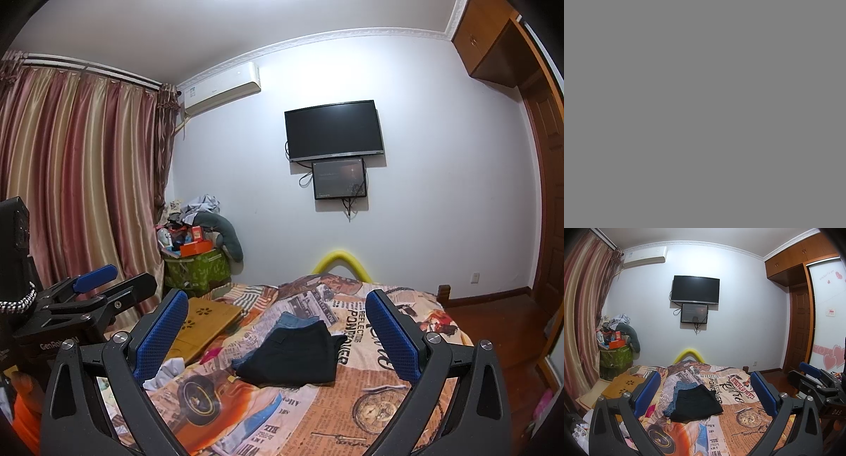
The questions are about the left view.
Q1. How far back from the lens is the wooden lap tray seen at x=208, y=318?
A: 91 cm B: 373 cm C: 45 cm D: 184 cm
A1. A

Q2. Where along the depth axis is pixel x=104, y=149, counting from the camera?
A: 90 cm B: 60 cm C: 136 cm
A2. C

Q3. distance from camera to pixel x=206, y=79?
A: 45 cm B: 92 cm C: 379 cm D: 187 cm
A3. D

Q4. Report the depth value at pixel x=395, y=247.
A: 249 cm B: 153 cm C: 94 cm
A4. B

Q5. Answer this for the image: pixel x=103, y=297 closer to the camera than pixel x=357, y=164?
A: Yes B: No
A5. A

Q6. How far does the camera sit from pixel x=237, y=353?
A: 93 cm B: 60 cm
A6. B

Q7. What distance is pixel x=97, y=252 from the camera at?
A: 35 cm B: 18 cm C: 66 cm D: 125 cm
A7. D

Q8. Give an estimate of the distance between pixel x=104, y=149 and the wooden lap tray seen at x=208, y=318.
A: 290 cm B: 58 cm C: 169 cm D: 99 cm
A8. C

